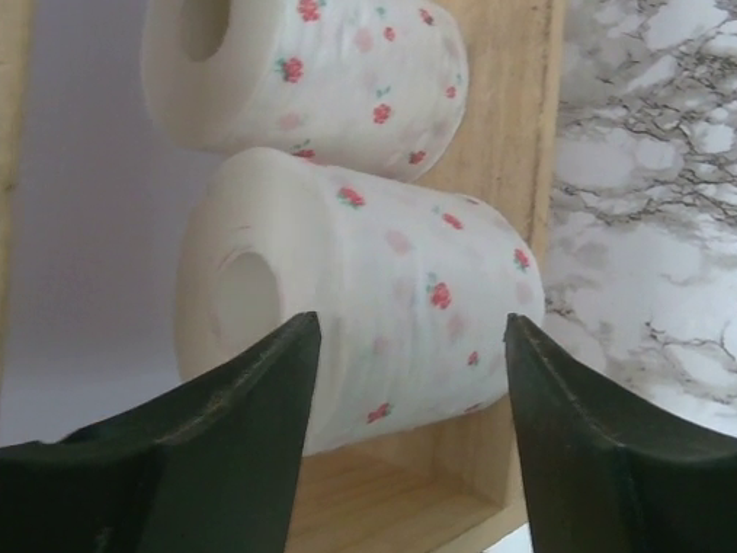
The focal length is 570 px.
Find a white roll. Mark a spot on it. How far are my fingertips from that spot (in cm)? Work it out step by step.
Where the fingertips would meet: pixel (411, 326), depth ≈ 14.9 cm
White roll: pixel (413, 272), depth ≈ 18.5 cm
Forward = object depth − fingertip depth = 18.5 − 14.9 = 3.6 cm
Right of the fingertips ≈ -0.1 cm
Down from the fingertips ≈ -1.3 cm
Total distance = √(forward² + right² + down²) = √(3.6² + (-0.1)² + (-1.3)²) = 3.8 cm
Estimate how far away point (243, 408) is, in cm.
9.2
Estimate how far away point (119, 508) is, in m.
0.056
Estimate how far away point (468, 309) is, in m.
0.206
